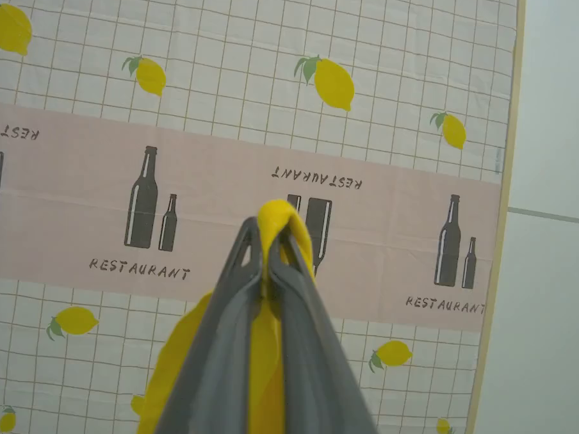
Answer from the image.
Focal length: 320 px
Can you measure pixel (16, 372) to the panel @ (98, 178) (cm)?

36.9 cm

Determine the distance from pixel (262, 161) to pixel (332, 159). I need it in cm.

13.1 cm

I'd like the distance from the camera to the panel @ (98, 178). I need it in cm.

50.9 cm

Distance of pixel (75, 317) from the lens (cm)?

50.9 cm

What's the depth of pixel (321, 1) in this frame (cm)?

58.3 cm

